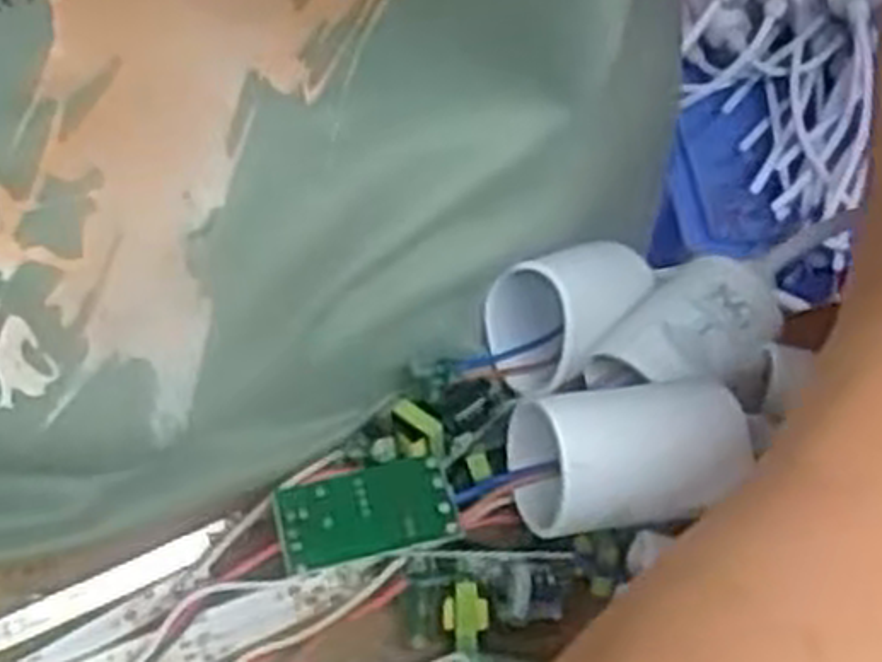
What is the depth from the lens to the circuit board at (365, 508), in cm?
27.6
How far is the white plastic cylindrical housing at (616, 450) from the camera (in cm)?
27.2
